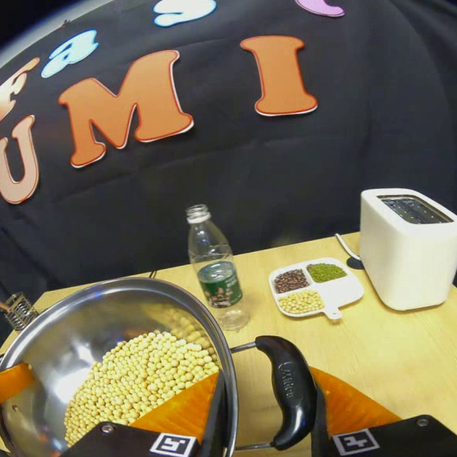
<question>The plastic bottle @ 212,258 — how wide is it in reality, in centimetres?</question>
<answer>Maybe 5.6 cm.</answer>
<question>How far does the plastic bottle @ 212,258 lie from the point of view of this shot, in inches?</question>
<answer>The camera is 13.2 in from the plastic bottle @ 212,258.</answer>
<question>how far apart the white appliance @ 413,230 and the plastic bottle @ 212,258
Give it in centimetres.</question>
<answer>~27.4 cm</answer>
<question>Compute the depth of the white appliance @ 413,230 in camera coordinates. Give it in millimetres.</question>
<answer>Depth: 281 mm.</answer>
